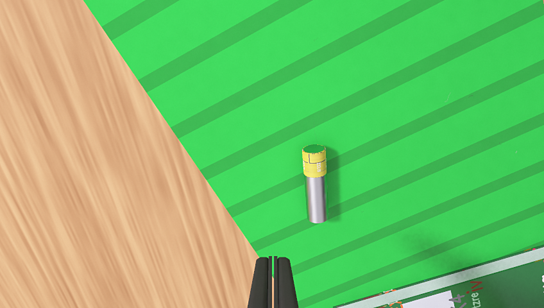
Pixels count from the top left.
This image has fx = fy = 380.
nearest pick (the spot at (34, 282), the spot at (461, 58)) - The spot at (461, 58).
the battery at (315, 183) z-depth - 23.0 centimetres.
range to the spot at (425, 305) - 27.6 centimetres.
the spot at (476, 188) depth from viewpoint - 25.1 centimetres.
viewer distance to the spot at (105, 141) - 23.2 centimetres.
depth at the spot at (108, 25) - 20.3 centimetres.
